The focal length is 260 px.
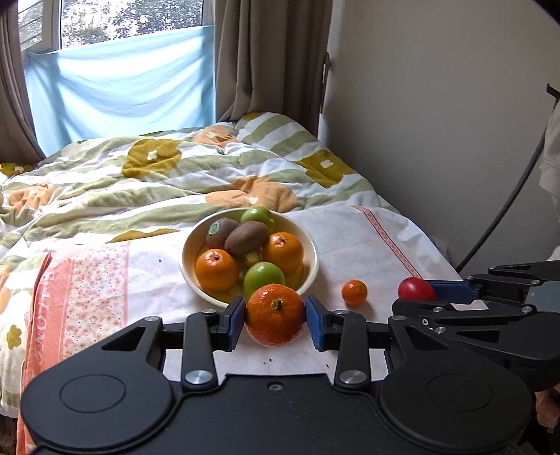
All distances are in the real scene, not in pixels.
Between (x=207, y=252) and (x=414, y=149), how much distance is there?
913mm

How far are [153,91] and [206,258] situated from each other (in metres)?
1.355

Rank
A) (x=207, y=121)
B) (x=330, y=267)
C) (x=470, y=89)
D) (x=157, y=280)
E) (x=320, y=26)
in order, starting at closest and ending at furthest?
1. (x=157, y=280)
2. (x=330, y=267)
3. (x=470, y=89)
4. (x=320, y=26)
5. (x=207, y=121)

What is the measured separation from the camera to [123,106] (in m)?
1.141

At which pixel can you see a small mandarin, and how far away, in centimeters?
(354, 292), 33.8 centimeters

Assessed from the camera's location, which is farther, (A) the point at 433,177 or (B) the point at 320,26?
(B) the point at 320,26

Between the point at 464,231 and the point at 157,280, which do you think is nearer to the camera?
the point at 157,280

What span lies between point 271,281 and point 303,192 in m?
0.589

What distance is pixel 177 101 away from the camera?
126.7cm

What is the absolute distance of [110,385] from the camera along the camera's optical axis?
0.050 m

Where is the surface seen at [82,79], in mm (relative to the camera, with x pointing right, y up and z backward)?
(-1065, 899, -922)

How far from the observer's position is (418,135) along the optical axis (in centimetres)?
83.8

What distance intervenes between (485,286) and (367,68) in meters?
1.203

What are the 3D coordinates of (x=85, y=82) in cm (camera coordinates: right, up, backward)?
(-105.1, 88.6, -94.4)

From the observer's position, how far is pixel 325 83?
126.3 centimetres

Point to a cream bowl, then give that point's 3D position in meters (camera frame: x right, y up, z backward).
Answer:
(313, 261), at (0.053, -0.026, -0.365)

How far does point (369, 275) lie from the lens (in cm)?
39.6

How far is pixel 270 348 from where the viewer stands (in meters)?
0.297

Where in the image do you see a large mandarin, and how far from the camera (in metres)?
(275, 314), 0.133 metres

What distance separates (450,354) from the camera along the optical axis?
63mm

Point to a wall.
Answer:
[438, 123]
